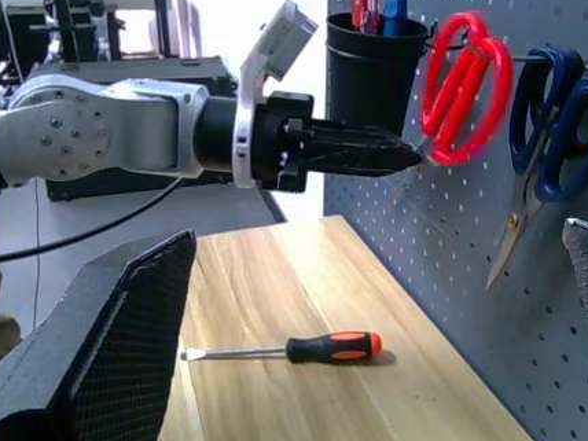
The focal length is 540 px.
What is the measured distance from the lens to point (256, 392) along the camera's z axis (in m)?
0.455

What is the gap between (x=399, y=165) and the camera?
0.347m

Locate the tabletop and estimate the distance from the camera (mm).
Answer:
[312,429], 419 mm

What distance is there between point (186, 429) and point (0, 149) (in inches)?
9.47

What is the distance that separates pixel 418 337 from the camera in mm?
510

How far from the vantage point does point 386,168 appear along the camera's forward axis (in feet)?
1.139

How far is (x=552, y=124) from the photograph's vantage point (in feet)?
0.929

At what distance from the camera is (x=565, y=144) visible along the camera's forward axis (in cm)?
27.9

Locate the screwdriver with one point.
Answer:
(291, 349)

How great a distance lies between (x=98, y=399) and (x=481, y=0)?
39.8 centimetres

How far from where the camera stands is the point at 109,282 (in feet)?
0.243

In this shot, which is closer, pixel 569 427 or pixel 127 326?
pixel 127 326

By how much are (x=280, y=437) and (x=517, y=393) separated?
7.54 inches

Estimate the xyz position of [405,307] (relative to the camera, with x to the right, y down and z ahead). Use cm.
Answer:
(11.6, 8.9, 55.3)

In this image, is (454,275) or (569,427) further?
(454,275)

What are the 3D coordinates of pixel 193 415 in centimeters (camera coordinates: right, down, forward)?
(-7.8, 15.3, 43.5)

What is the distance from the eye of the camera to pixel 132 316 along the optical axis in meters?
0.074

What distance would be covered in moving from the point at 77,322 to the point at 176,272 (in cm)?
2.5
